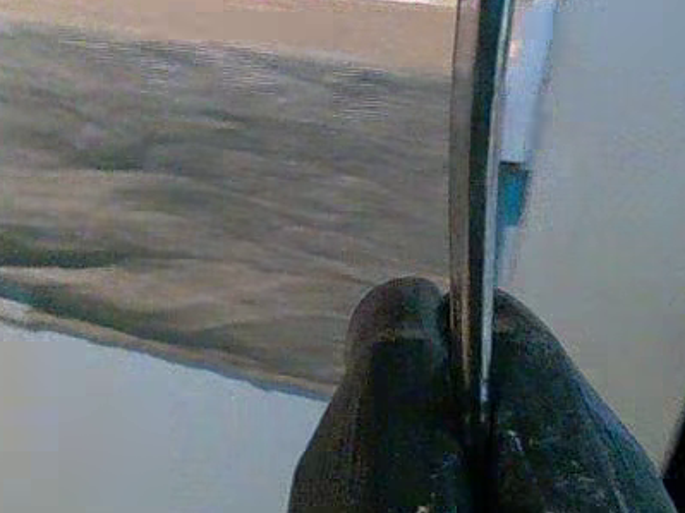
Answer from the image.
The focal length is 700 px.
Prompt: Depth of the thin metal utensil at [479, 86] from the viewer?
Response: Its depth is about 6.1 centimetres.

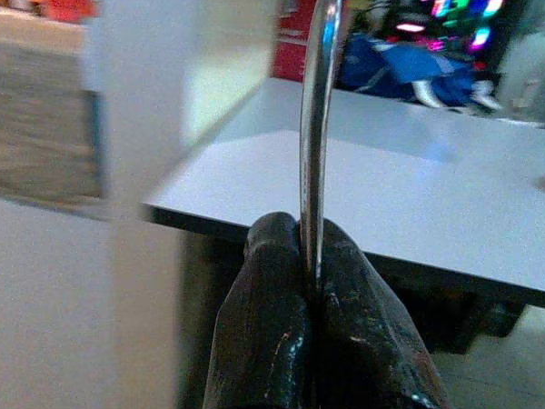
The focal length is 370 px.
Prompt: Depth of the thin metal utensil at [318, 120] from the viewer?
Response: Its depth is about 6.3 centimetres.

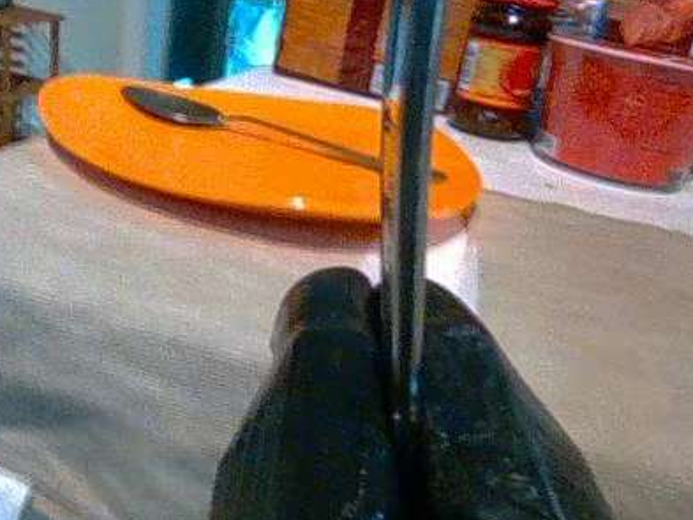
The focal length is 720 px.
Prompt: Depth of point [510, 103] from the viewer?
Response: Its depth is about 54.4 centimetres.

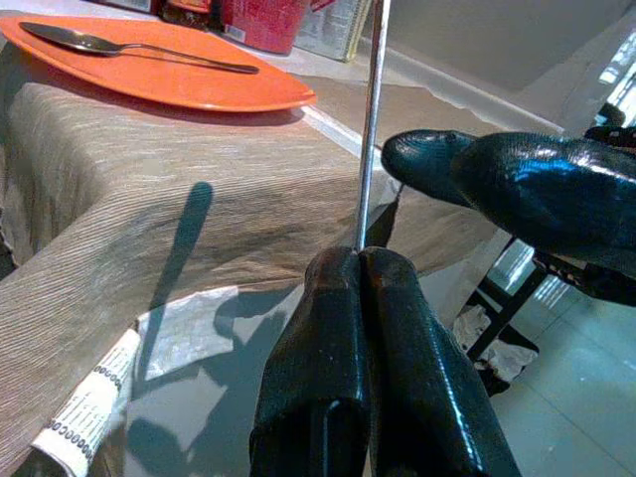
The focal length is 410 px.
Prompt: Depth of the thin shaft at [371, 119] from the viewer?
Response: Its depth is about 10.6 centimetres.

